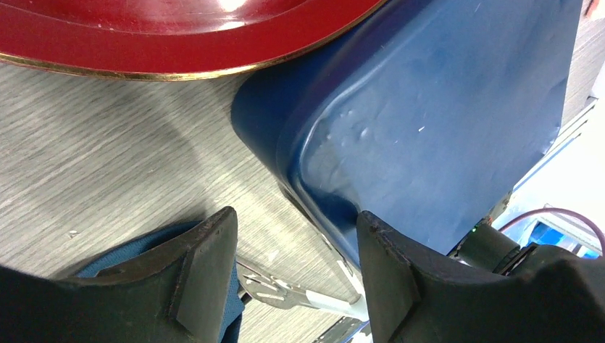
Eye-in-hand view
[request] which of pixel (49, 23) and pixel (19, 204) does the camera see from farther away
[reply] Pixel (19, 204).
[request] Please report the distance between the lens and pixel (85, 255). I need it in cm. Don't use digits.
[reply] Fifteen centimetres.
[request] What is the depth value of pixel (213, 38)? I need it in cm. Don't use digits.
[reply] Thirteen centimetres.
[request] Estimate how far from the lens pixel (148, 47) is. I need it in cm. Don't use digits.
[reply] Eleven centimetres.
[request] If you measured straight from pixel (281, 43) to pixel (49, 23) with a ruler, what would you get? I need it in cm. Don't use digits.
[reply] Eight centimetres.
[request] What is the depth value of pixel (281, 43)? I need it in cm. Don't use digits.
[reply] Thirteen centimetres.
[request] Length of the straight line joining pixel (85, 255) and pixel (131, 86)? I need it in cm. Don't use digits.
[reply] Nine centimetres.
